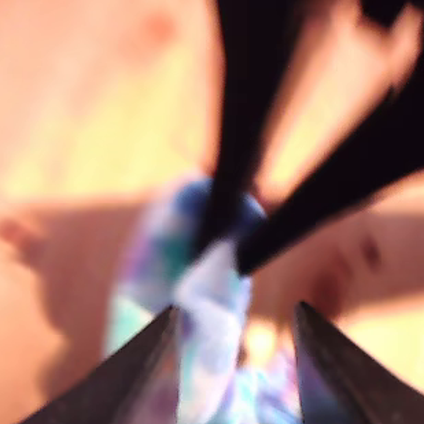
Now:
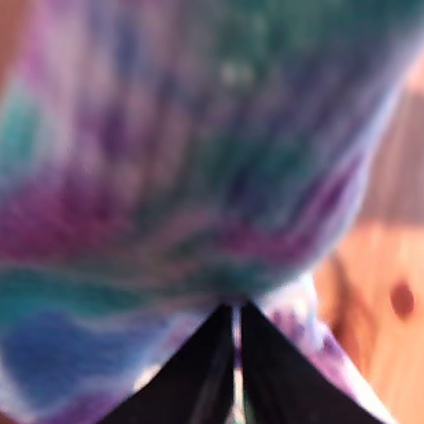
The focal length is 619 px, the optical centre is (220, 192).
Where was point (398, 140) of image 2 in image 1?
hidden
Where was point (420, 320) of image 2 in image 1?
[387, 269]
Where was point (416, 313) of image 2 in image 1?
[384, 265]
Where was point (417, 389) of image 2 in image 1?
[386, 310]
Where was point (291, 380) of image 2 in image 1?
on the gripper
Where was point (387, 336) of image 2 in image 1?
[363, 281]
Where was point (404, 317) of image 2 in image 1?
[375, 268]
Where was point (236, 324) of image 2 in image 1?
on the gripper
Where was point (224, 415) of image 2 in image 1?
on the gripper
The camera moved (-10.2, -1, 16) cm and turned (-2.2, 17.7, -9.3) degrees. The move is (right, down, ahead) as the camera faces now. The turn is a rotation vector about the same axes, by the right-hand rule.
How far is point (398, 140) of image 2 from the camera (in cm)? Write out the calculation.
Same point in image 1: hidden, so can't triangulate
Depth by eye ≈ 25.9 cm
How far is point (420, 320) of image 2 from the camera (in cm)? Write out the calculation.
Same point in image 1: (387, 269)
Lens distortion: small
With the camera's turn undone = (387, 269) rotated by (2.2, -17.7, 9.3) degrees = (180, 253)
Parallax in x = 180 − 420 = -240 px
Pixels from centre = 180 − 220 = -40 px
Depth = (focal length × move right − pixels from centre × move ahead) ÷ parallax = (619 × (-10.2) − (-40) × 16) ÷ (-240) = (-6313.8 − (-640)) ÷ (-240) = -5673.8 ÷ (-240) = 23.6 cm
